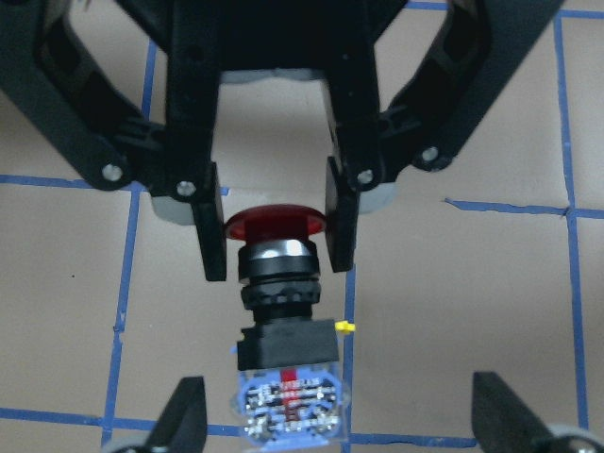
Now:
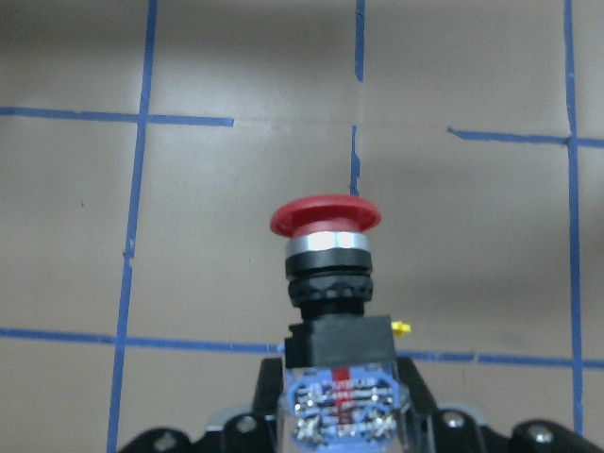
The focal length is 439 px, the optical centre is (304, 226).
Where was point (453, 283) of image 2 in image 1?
[454, 359]
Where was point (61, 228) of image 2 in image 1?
[49, 301]
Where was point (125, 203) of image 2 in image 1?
[117, 274]
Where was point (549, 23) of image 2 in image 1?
[544, 93]
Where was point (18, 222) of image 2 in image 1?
[5, 294]
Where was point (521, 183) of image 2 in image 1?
[520, 254]
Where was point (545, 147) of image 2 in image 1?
[544, 218]
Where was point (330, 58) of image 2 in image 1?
[327, 128]
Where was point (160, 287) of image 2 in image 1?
[151, 363]
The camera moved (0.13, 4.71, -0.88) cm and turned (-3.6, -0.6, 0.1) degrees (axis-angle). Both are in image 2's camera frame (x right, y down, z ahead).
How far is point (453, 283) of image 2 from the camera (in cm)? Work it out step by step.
Match in image 1: (454, 359)
Lens distortion: small
With the camera's turn undone = (454, 359) rotated by (3.6, 0.6, -0.1) degrees = (457, 330)
Disparity in y = 330 - 283 = 47 px
Pixels from centre = 330 - 226 = 104 px
Depth = (focal length · move down - pixels from centre · move ahead) / disparity = (439 · 4.71 - 104 · (-0.88)) / 47 = (2067.69 - (-91.52)) / 47 = 2159.21 / 47 = 45.9 cm
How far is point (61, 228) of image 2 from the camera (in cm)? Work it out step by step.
Match in image 1: (49, 301)
Lens distortion: small
With the camera's turn undone = (49, 301) rotated by (3.6, 0.6, -0.1) degrees = (57, 273)
Disparity in y = 273 - 228 = 45 px
Pixels from centre = 273 - 226 = 47 px
Depth = (focal length · move down - pixels from centre · move ahead) / disparity = (439 · 4.71 - 47 · (-0.88)) / 45 = (2067.69 - (-41.36)) / 45 = 2109.05 / 45 = 46.9 cm
